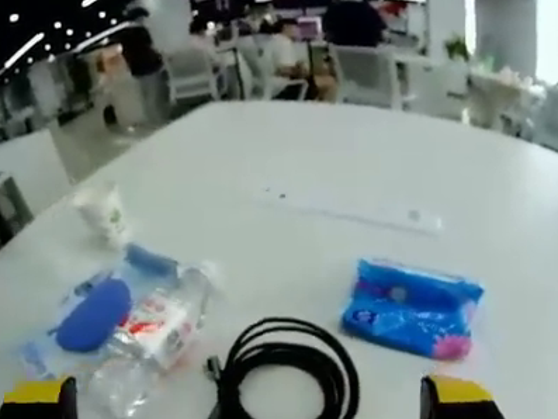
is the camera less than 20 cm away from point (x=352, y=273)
No
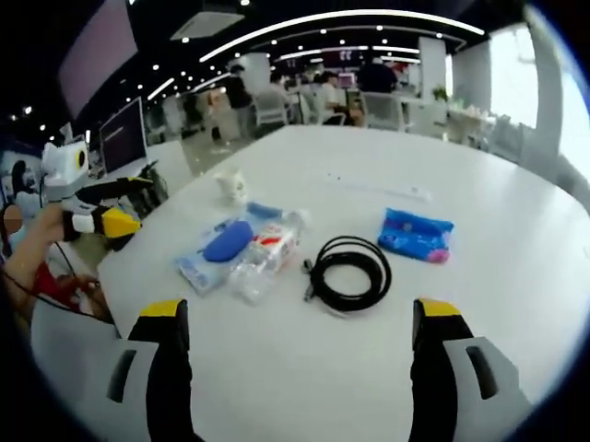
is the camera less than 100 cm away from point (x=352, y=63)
No
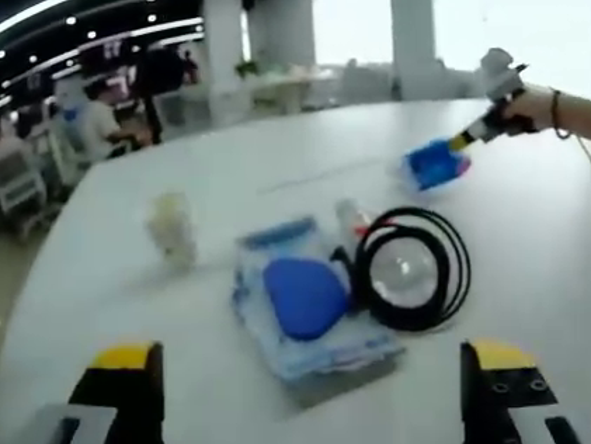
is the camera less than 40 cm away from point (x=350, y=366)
Yes
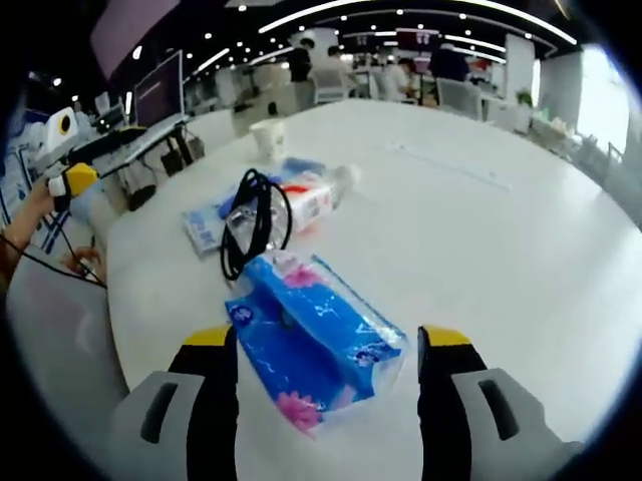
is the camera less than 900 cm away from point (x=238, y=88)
Yes
